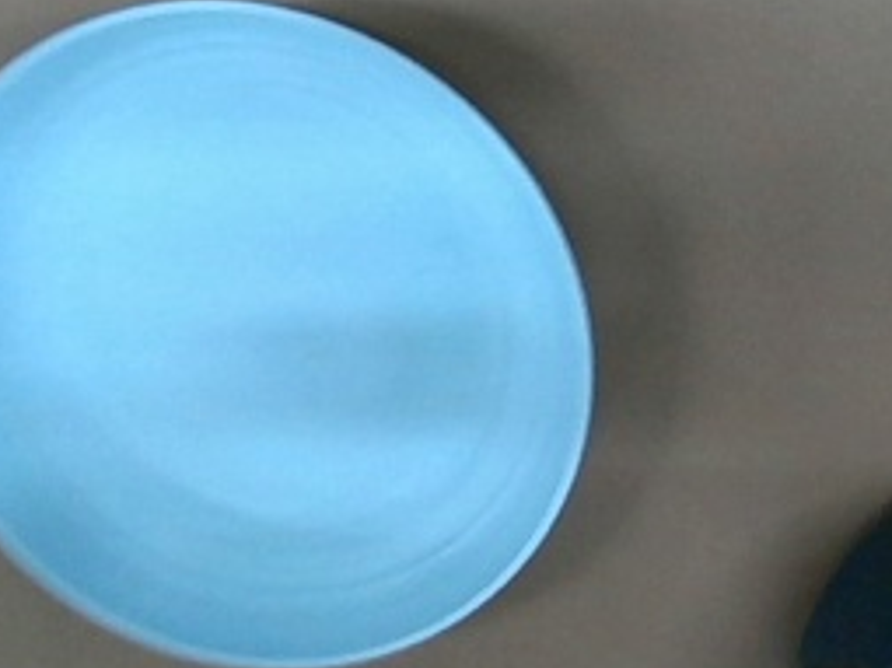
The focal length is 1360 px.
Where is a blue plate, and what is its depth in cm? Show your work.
Pixel: (243, 316)
Endpoints: (244, 5), (244, 666)
Apparent size = 666 - 5 = 661 px
Actual size ~ 19.5 cm
Depth = focal length * actual size / apparent size = 1360 * 19.5 / 661 = 40.1 cm
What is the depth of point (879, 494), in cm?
38.6
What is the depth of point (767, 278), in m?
0.379
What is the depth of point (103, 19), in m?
0.360
